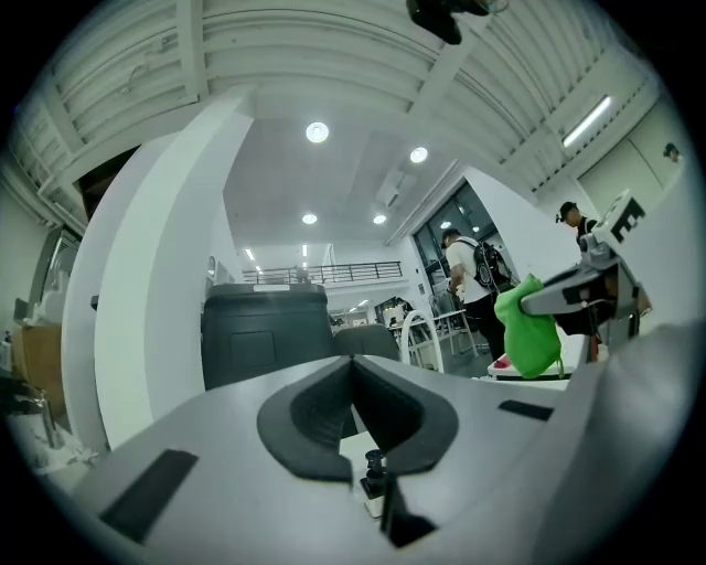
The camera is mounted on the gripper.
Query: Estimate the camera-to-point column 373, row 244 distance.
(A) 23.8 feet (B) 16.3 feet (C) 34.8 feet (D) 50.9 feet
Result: A
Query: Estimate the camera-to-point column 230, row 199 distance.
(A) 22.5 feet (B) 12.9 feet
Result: B
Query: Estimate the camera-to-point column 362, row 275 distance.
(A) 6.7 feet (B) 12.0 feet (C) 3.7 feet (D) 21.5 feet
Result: D
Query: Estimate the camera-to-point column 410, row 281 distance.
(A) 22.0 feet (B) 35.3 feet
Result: A
